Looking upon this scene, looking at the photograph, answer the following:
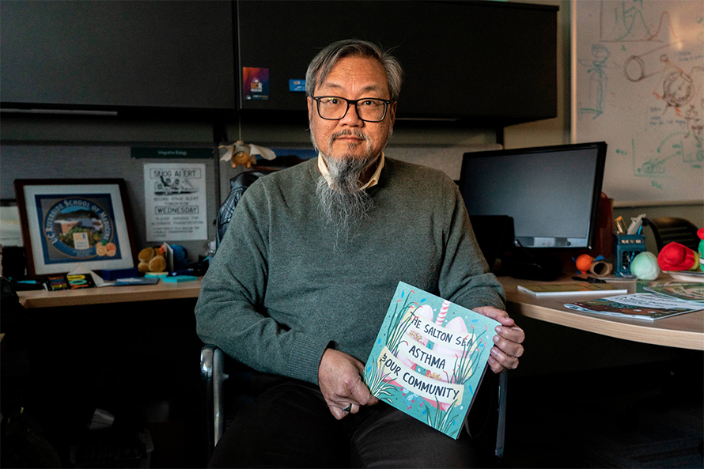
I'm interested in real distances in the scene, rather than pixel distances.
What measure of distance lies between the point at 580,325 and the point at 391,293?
430 millimetres

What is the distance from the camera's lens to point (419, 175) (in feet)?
4.74

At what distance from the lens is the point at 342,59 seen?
1336 mm

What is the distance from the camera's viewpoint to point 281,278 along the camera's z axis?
1.30 metres

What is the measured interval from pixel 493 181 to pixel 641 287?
26.1 inches

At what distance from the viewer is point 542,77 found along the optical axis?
7.38 feet

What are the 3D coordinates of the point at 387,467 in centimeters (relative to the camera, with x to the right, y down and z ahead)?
(7, 44, 103)

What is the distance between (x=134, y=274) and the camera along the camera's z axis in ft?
6.39

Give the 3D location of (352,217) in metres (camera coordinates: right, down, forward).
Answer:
(0.00, -0.04, 1.32)

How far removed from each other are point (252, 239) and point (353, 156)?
319mm

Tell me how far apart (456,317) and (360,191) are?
0.44 m

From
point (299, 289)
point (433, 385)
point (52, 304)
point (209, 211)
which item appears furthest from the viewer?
point (209, 211)

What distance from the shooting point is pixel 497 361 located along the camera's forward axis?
44.9 inches

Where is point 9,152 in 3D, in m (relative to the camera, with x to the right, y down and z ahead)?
(-1.28, -0.31, 2.02)

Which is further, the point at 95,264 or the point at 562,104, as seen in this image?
the point at 562,104

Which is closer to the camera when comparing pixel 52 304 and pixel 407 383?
pixel 407 383

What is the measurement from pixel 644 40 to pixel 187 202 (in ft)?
7.97

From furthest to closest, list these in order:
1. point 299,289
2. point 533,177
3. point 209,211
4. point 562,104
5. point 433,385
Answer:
point 562,104 > point 209,211 > point 533,177 > point 299,289 > point 433,385

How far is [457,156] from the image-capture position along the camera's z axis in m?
2.54

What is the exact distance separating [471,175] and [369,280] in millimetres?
989

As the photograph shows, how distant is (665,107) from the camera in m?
2.88

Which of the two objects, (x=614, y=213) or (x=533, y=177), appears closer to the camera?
(x=533, y=177)

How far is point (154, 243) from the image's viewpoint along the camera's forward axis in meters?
2.20
